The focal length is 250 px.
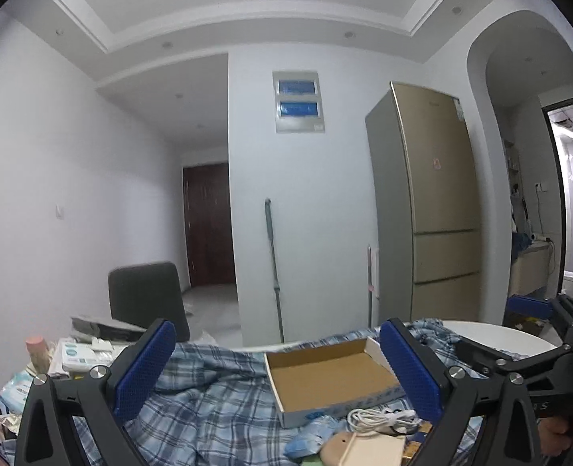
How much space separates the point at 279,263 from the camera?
60.66 inches

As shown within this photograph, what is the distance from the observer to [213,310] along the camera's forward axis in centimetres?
301.6

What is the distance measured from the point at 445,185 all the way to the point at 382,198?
449 millimetres

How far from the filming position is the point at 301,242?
155.2cm

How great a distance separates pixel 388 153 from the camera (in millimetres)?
1292

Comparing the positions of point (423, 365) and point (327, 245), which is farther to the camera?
point (327, 245)

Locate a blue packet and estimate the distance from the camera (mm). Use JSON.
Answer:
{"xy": [311, 438], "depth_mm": 222}

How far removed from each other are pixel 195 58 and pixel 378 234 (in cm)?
194.6

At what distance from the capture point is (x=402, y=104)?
1063 millimetres

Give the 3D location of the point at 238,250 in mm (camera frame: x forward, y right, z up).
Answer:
(1524, -300, -112)

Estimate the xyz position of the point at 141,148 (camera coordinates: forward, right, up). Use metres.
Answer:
(2.507, -1.770, 1.072)

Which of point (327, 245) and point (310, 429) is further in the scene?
point (327, 245)

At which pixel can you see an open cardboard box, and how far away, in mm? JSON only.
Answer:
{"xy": [332, 374], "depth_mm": 422}

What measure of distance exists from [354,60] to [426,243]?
1510 millimetres

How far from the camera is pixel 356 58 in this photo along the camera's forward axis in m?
1.559

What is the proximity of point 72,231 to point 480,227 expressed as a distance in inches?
108.56

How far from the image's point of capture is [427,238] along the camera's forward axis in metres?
1.089

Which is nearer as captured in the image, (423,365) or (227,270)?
(423,365)

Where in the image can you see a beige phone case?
(370, 458)

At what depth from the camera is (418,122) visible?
1.067 meters

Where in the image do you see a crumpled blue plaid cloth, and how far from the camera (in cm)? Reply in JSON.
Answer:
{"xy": [207, 410], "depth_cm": 31.4}
